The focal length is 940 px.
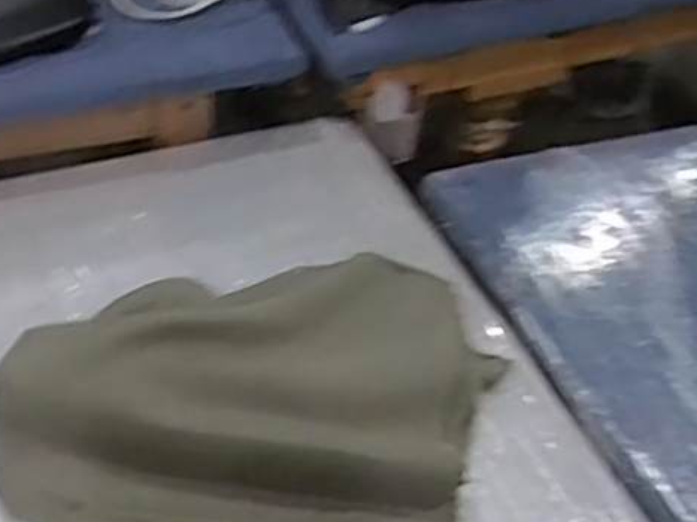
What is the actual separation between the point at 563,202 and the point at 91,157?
0.662 metres

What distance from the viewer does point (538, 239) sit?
1.262 metres

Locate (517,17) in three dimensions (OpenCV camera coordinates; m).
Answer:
(0.242, -0.364, 1.507)

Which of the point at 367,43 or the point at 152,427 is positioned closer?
the point at 152,427

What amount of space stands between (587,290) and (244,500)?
509 millimetres

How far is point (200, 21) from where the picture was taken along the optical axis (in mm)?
1304

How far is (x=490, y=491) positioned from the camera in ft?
3.234

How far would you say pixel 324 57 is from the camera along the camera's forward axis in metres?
1.370

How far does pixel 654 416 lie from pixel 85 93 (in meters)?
0.848

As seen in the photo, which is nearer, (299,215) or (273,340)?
(273,340)

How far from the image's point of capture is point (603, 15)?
1570 millimetres

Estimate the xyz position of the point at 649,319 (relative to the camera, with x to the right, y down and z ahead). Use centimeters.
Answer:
(33.9, 7.1, 116.1)

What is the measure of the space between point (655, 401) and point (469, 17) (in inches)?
25.67

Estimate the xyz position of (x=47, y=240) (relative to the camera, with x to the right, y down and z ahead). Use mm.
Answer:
(-376, -27, 1127)

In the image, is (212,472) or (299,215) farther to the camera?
(299,215)

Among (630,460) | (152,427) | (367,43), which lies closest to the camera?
(152,427)

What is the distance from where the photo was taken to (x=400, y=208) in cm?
128.0

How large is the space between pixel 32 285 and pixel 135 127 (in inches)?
13.63

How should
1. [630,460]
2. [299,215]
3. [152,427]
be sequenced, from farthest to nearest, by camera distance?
[299,215]
[630,460]
[152,427]

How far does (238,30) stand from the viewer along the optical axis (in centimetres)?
130.8

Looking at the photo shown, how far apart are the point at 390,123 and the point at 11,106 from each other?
0.578m

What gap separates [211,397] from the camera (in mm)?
928

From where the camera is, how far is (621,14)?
1.585 meters
